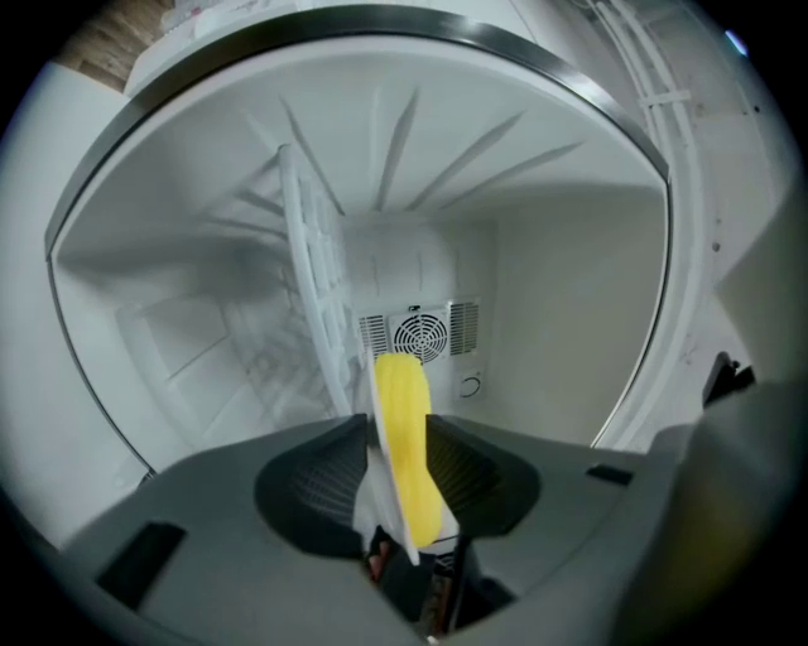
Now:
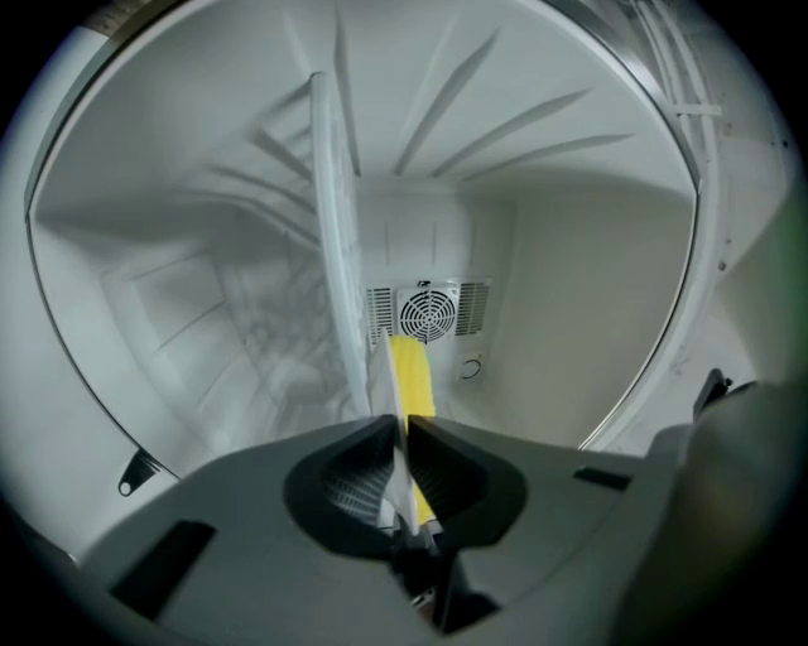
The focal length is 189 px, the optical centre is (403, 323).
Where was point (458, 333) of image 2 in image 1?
[453, 353]
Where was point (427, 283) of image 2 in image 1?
[417, 307]
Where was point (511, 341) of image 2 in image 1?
[506, 356]
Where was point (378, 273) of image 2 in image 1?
[369, 302]
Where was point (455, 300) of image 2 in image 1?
[446, 322]
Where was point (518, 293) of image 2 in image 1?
[507, 309]
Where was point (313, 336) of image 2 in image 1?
[312, 365]
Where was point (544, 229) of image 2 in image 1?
[524, 244]
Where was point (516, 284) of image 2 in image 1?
[505, 300]
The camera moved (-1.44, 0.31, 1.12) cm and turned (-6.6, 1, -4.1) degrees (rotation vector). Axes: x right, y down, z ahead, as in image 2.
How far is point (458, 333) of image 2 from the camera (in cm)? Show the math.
Match in image 1: (453, 353)
Lens distortion: small
Corrected for the turn = (453, 353) rotated by (6.6, -1, 4.1) degrees = (447, 334)
Disparity in x = 447 - 458 = -11 px
Pixels from centre = 447 - 403 = 44 px
Depth = (focal length × move right - pixels from centre × move ahead) / disparity = (189 × (-1.44) - 44 × 1.12) / (-11) = (-272.16 - 49.28) / (-11) = -321.44 / (-11) = 29.2 cm
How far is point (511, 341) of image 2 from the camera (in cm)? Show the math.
Match in image 1: (506, 356)
Lens distortion: too large to triangulate
Depth by eye ≈ 27.7 cm
